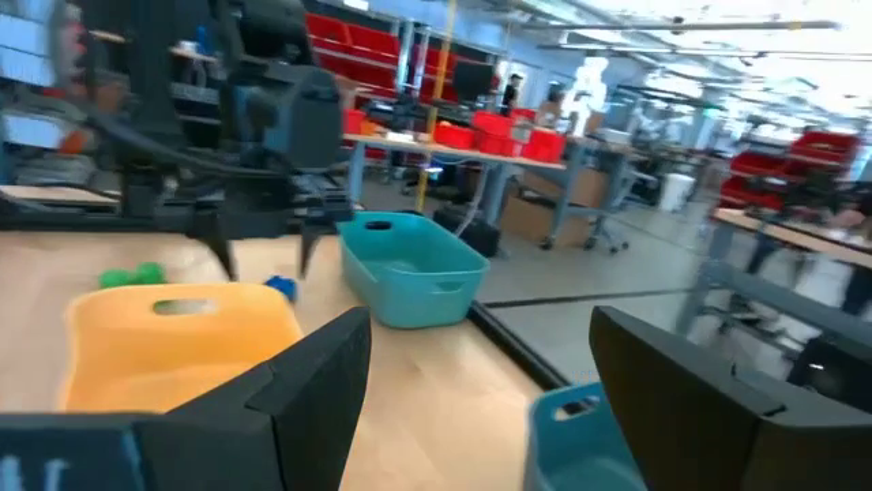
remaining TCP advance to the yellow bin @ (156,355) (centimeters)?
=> 18.8 cm
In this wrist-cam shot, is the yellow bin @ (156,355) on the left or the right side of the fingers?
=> left
